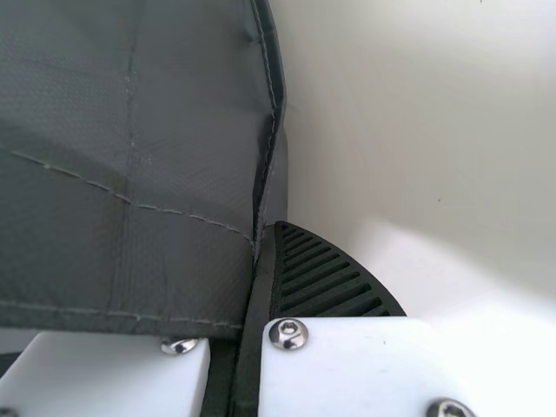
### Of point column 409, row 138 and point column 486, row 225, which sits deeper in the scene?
Point column 409, row 138.

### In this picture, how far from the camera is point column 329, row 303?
Approximately 81 millimetres.

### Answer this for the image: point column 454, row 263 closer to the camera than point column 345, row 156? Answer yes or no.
Yes.

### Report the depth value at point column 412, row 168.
Approximately 141 millimetres.

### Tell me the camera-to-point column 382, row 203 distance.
Approximately 148 millimetres.

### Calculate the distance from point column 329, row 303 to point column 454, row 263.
Approximately 70 millimetres.

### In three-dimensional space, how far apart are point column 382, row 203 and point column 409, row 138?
Approximately 29 millimetres.

